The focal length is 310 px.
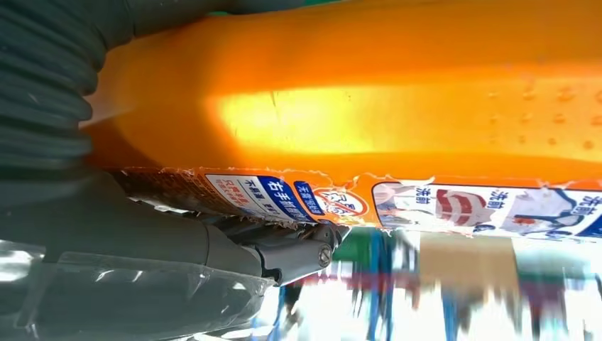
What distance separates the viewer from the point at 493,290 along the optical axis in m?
0.709
